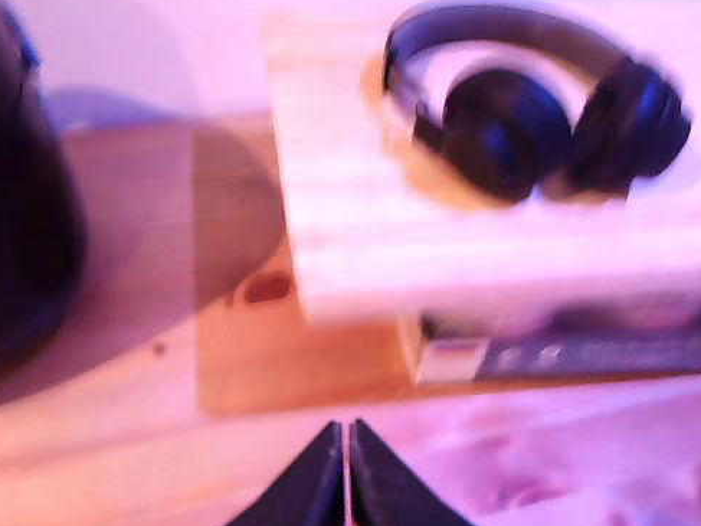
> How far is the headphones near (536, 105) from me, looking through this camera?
Approximately 34.0 cm.
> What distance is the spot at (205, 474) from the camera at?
Approximately 39.4 cm.
